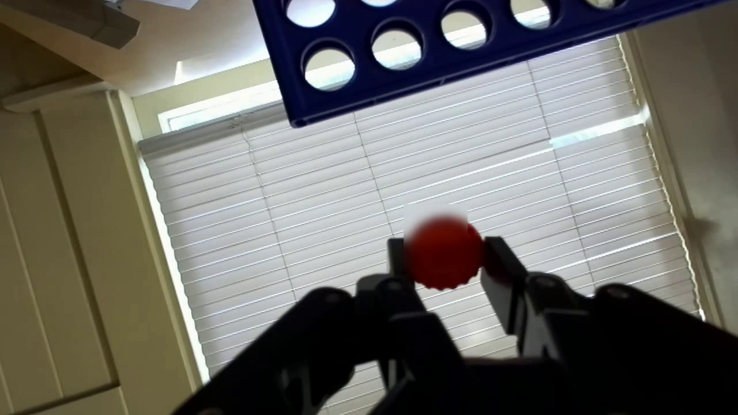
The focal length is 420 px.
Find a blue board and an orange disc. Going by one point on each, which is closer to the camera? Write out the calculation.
Blue board: pixel (583, 23), depth ≈ 20.3 cm
Orange disc: pixel (444, 248), depth ≈ 15.1 cm
Comparison: 15.1 < 20.3
Closer to the camera: orange disc
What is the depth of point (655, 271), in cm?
75.9
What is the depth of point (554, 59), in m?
0.764
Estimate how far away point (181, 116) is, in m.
0.760
